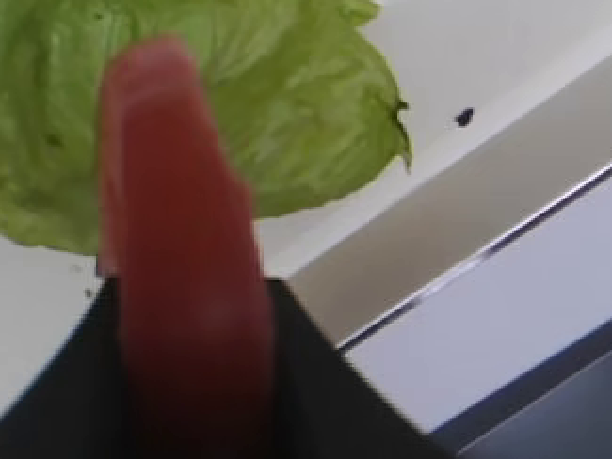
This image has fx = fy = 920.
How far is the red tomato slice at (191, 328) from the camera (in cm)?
9.5
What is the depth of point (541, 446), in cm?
36.1
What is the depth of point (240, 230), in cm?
10.1
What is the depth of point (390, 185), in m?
0.230
